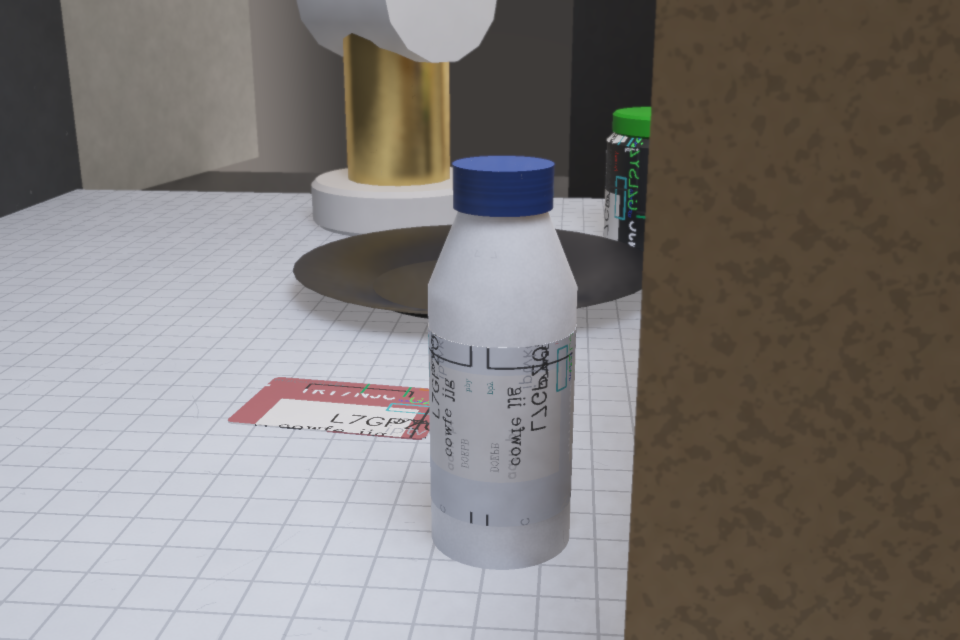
- straight-line distance the card at <339, 408> to the bottle at <501, 370> (metres): 0.158
- lens-to-bottle at <501, 370> distance (metres): 0.290
- camera-to-card at <339, 408> distance (metres): 0.431
- the point at <394, 131>–the point at <949, 264> distance (metres): 0.631
